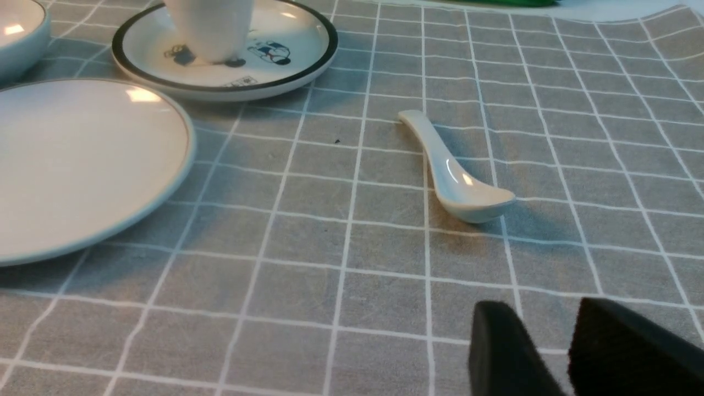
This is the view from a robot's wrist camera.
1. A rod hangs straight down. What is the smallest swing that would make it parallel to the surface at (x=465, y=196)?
71 deg
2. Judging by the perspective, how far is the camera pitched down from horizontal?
43 deg
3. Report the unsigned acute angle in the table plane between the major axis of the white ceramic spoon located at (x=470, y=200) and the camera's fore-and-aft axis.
24 deg
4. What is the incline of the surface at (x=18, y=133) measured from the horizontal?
6 deg
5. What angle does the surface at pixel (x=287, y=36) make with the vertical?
78 deg
